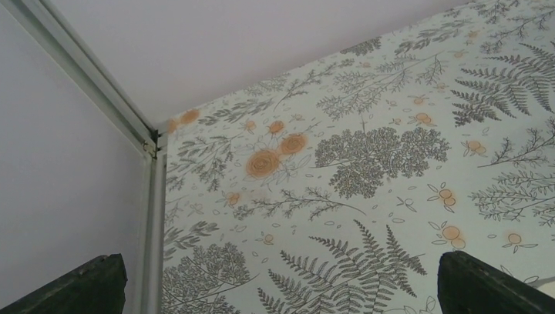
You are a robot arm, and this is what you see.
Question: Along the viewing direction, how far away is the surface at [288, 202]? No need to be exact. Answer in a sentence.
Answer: It's about 13 inches away.

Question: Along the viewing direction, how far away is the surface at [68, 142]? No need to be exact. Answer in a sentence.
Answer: It's about 14 inches away.

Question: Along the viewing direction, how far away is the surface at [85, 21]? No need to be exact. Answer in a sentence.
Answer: It's about 15 inches away.

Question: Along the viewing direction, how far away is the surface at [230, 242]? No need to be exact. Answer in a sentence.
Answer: It's about 13 inches away.

